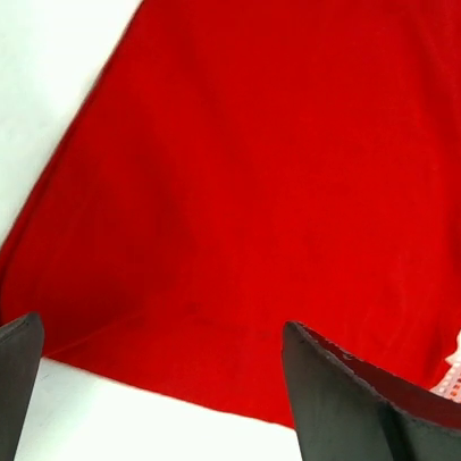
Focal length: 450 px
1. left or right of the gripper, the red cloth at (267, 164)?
Hmm, right.
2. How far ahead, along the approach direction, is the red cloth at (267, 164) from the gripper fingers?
14.7 centimetres or so.
